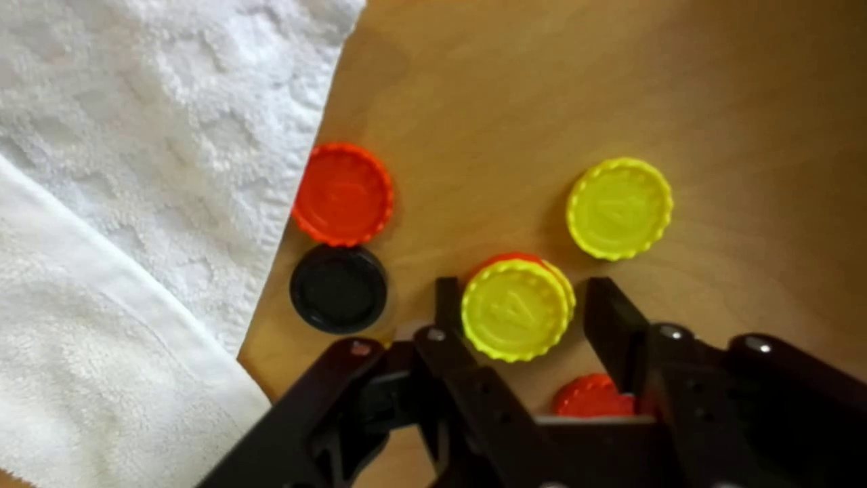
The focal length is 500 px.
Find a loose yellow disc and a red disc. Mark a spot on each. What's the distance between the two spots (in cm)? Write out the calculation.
Loose yellow disc: pixel (620, 209), depth ~ 15.2 cm
Red disc: pixel (588, 394), depth ~ 18.0 cm
Gap across the image ~ 6.5 cm
Depth gap = 18.0 - 15.2 = 2.8 cm
Distance = sqrt(gap across the image**2 + depth gap**2) = sqrt(6.5**2 + 2.8**2) = 7.1 cm
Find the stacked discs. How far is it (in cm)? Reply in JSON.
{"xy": [517, 313], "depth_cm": 15.7}
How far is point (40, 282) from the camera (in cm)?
14.4
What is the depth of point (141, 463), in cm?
17.2
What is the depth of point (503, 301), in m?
0.156
